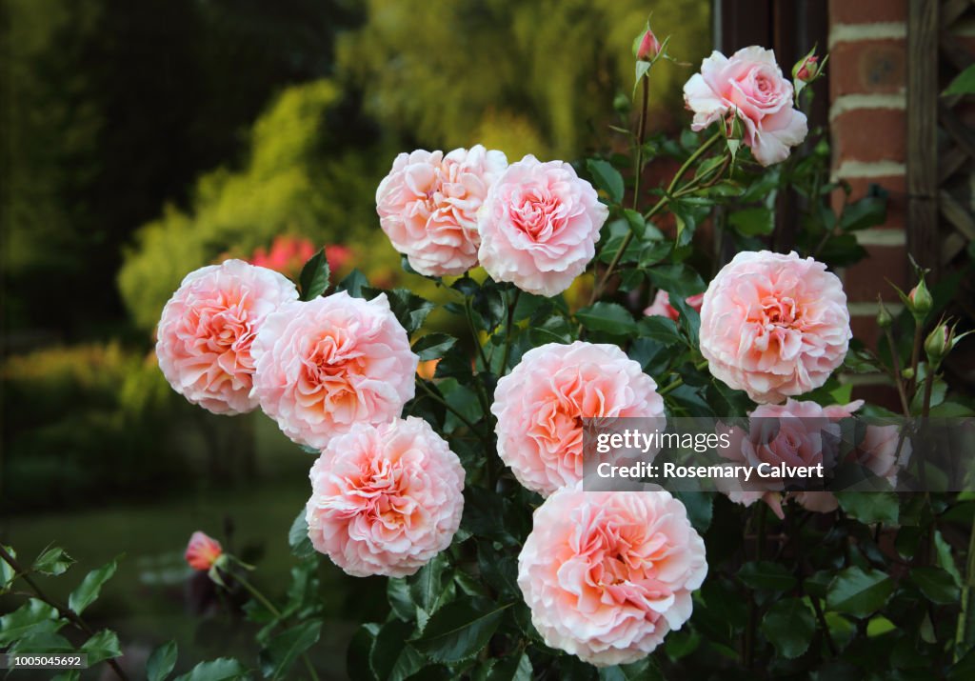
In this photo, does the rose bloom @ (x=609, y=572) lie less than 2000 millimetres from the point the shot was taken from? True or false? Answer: True
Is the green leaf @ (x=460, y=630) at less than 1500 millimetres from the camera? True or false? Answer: True
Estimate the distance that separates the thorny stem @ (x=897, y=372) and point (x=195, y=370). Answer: 403 millimetres
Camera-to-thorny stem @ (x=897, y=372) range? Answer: 760 millimetres
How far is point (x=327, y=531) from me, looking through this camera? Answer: 658 millimetres
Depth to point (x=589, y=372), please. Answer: 664 millimetres
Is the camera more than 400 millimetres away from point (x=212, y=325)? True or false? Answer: True
